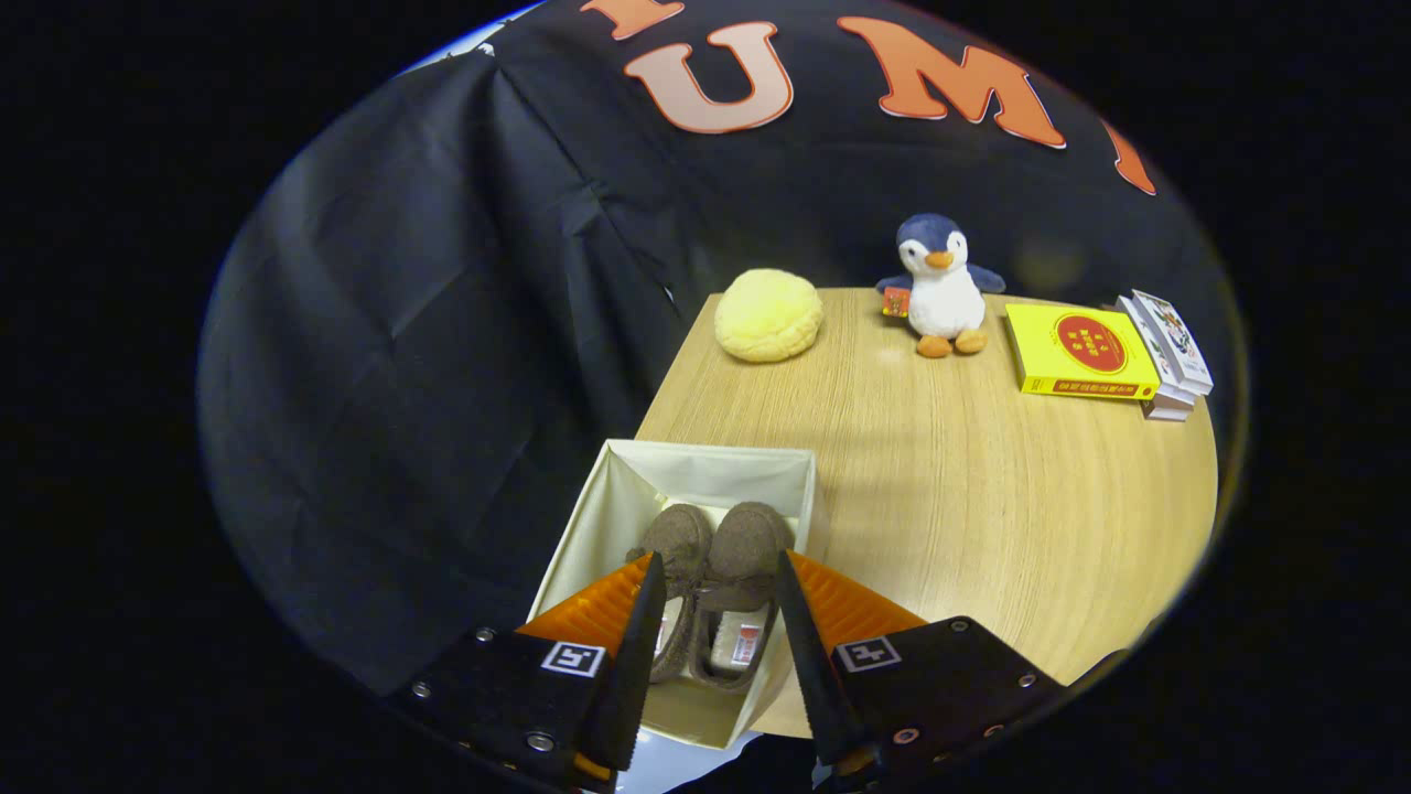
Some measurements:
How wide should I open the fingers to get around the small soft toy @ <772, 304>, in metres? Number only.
0.156
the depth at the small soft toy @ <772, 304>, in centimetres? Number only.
48.1
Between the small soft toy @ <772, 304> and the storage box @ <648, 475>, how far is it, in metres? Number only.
0.313
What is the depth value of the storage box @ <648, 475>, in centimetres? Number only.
34.5
